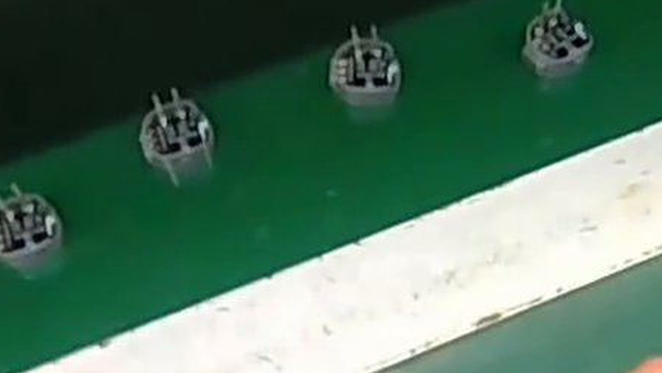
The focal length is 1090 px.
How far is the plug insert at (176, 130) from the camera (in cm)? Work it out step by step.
Edge pixels: (174, 87), (174, 185)
Physical size ≈ 4.0 cm
Apparent size = 185 − 87 = 98 px
Depth = focal length × physical size / apparent size = 1090 × 4.0 / 98 = 44.5 cm
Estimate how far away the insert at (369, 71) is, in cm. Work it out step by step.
Edge pixels: (371, 25), (371, 107)
Physical size ≈ 3.4 cm
Apparent size = 107 − 25 = 82 px
Depth = focal length × physical size / apparent size = 1090 × 3.4 / 82 = 45.2 cm
